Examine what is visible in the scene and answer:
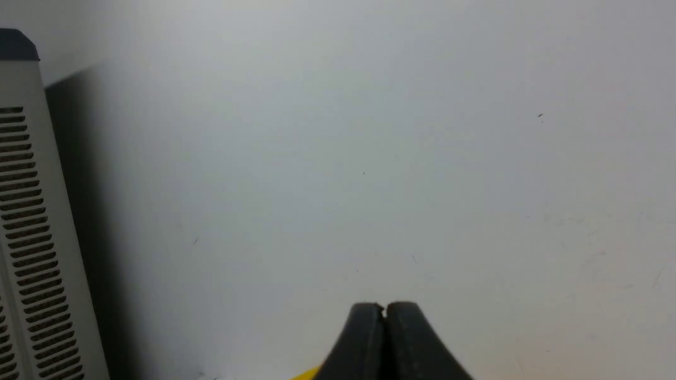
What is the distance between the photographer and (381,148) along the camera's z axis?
716mm

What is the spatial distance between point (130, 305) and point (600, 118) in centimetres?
88.7

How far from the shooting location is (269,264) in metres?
0.87

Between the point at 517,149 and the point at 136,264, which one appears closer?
the point at 517,149

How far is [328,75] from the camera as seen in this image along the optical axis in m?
0.73

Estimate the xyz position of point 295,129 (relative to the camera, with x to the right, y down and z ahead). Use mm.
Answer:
(-57, -82, 780)

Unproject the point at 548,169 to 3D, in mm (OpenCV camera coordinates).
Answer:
(226, -22, 607)

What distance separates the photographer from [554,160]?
60.1 cm

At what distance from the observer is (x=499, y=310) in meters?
0.68

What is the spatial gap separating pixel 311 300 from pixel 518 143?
0.39 metres

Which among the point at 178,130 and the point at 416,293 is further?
the point at 178,130

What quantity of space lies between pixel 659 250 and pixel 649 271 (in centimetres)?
2.5

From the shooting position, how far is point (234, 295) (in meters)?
0.93

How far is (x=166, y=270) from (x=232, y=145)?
0.30m

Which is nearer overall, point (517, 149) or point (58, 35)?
point (517, 149)

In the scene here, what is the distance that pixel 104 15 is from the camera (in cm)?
92.1

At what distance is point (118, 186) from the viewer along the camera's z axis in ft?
3.36
